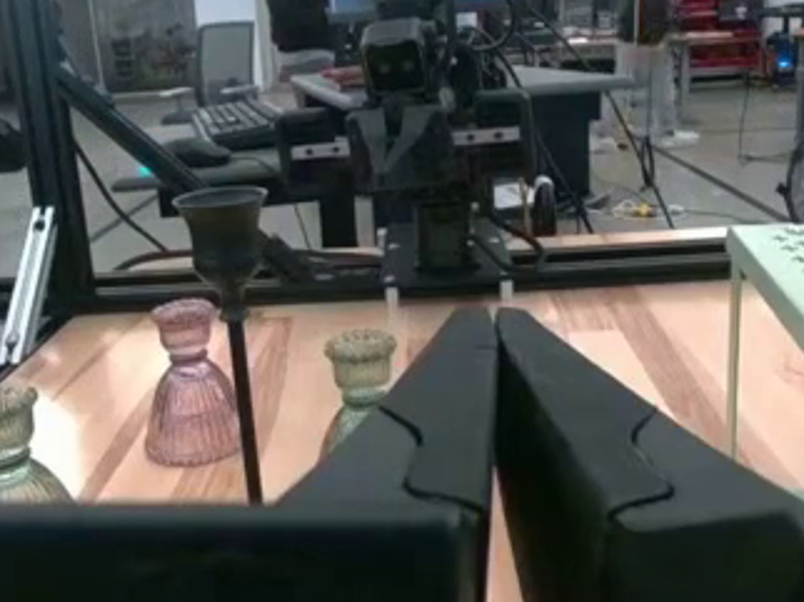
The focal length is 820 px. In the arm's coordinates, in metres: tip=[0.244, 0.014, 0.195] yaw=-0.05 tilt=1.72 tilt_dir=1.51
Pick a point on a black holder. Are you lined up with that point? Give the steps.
Black holder: pixel (218, 211)
Going straight down, the gripper lands: below the picture
Error right in the picture ~ -0.078 m
Error up in the picture ~ 0.157 m
Picture right, in the arm's axes = (cos(yaw), sin(yaw)) = (cos(-0.05), sin(-0.05)) = (0.999, -0.050)
Picture up, in the arm's axes = (-sin(yaw), cos(yaw)) = (0.050, 0.999)
Move = error right * picture right + error up * picture up = -0.078 * (0.999, -0.050) + 0.157 * (0.050, 0.999) = (-0.070, 0.161) m
Goal = tip + move = (0.244, 0.014) + (-0.070, 0.161) = (0.174, 0.175) m
Length of the move = sqrt((-0.070)**2 + 0.161**2) = 0.176 m
Lined up (within 0.02 m)? 0.176 >= 0.02, so no
